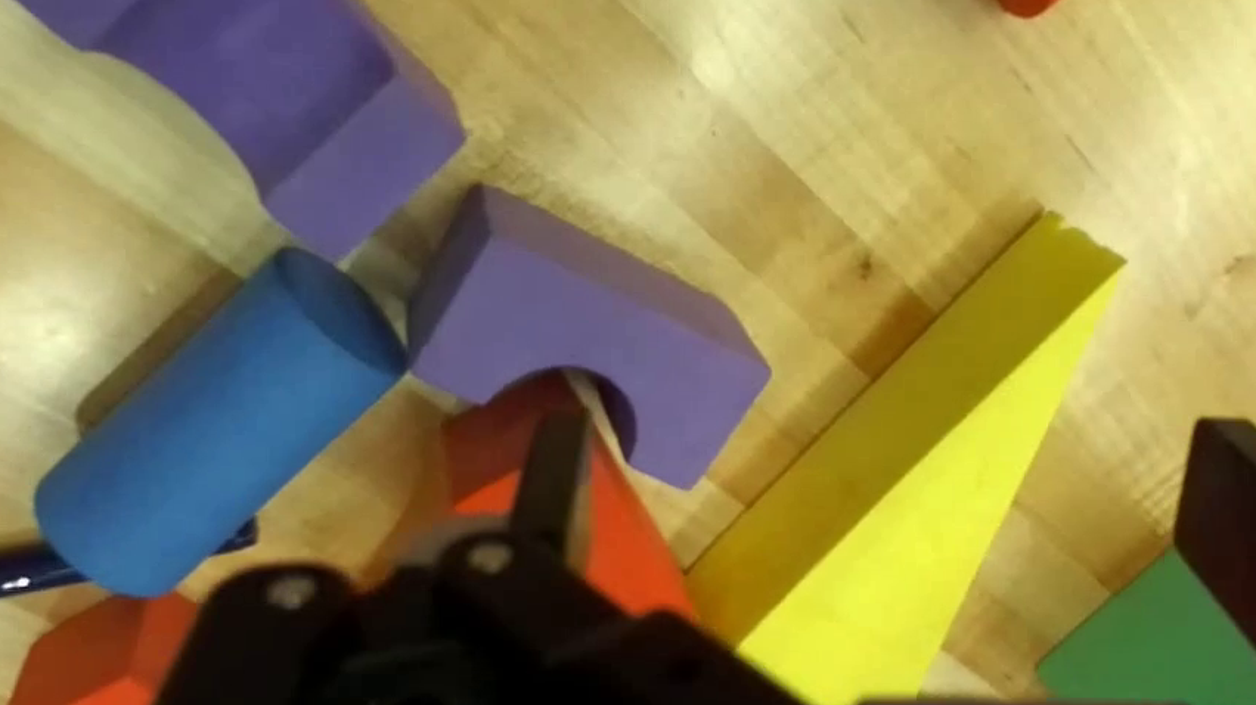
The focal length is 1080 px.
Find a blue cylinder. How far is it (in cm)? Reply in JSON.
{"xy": [222, 422], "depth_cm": 22.4}
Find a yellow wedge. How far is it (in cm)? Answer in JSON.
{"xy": [930, 485], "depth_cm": 27.3}
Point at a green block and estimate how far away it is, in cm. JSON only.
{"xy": [1171, 642], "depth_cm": 35.8}
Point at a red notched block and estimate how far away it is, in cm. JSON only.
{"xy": [635, 540], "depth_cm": 26.1}
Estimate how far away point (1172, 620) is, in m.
0.362
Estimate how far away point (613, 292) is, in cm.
23.4
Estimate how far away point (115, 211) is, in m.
0.236
